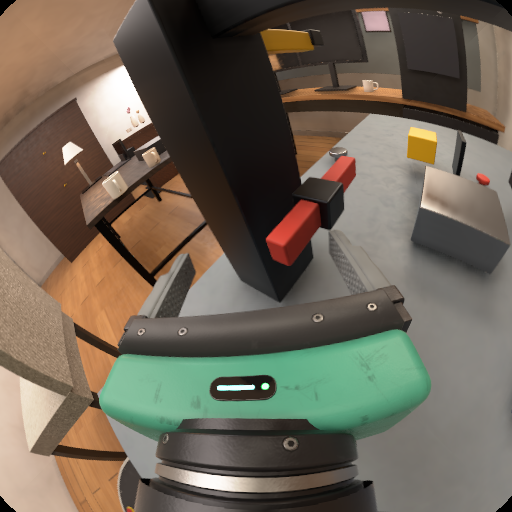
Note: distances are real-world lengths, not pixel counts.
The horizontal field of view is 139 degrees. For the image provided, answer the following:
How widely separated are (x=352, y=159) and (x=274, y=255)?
4.92 inches

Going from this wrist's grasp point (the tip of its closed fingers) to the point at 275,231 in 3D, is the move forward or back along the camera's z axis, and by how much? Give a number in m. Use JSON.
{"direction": "back", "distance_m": 0.027}

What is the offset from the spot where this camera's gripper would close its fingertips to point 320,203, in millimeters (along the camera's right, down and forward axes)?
(43, -34, -23)

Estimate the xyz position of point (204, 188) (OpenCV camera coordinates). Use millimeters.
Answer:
(-41, -54, 161)

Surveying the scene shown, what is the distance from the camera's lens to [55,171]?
1801 mm

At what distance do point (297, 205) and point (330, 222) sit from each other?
28 millimetres

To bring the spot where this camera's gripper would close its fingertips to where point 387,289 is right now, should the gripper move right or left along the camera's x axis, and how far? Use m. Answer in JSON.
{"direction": "right", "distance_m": 0.060}

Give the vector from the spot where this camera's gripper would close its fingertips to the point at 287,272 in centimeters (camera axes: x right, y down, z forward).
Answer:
(3.3, 2.1, 7.1)

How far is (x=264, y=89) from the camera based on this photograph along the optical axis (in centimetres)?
12.1

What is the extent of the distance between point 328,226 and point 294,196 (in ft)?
0.113

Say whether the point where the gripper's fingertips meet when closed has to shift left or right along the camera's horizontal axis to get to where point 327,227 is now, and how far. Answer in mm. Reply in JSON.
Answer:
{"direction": "right", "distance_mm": 53}

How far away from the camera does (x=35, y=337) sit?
365 millimetres

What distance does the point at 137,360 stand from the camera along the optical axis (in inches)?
2.47

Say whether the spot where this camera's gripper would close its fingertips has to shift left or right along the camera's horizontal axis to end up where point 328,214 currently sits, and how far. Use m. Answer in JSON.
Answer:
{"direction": "right", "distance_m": 0.050}

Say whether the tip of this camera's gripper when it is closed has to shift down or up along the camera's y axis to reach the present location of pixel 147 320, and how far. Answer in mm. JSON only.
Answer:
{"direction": "down", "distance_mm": 31}

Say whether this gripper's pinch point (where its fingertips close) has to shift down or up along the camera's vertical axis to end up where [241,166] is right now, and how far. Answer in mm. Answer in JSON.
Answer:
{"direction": "up", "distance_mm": 58}

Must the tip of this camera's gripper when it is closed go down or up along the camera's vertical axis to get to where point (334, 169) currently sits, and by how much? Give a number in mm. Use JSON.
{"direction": "up", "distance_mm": 74}

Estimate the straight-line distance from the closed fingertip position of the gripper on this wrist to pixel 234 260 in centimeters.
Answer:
8.3

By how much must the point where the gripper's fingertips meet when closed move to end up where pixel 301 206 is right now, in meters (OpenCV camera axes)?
(0.030, -0.033, -0.018)

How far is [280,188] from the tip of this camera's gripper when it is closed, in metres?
0.059
